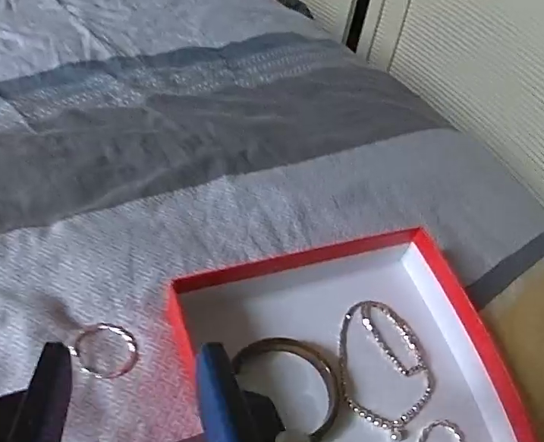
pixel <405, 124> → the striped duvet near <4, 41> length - 526 mm
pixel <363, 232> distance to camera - 390 mm
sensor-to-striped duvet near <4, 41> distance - 513 mm
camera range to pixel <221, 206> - 369 mm
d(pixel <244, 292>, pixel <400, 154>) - 271 mm
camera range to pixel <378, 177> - 451 mm
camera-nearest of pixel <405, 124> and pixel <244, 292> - pixel <244, 292>
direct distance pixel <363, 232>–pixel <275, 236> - 80 mm
